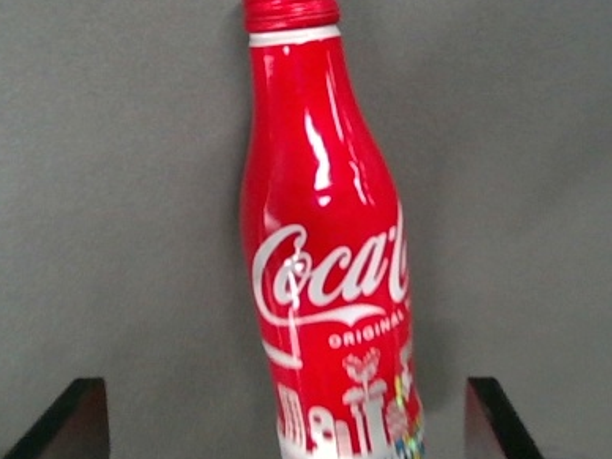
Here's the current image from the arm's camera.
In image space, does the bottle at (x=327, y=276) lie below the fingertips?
No.
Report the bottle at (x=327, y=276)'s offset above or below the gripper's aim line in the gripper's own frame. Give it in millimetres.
The up/down move of the end effector in its own frame that lines it up with the bottle at (x=327, y=276) is 25 mm up.
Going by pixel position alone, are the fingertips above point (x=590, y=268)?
No.
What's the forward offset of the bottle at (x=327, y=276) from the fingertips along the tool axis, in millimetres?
16 mm ahead.
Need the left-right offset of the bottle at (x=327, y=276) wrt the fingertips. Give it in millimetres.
Roughly 12 mm to the right for the bottle at (x=327, y=276).
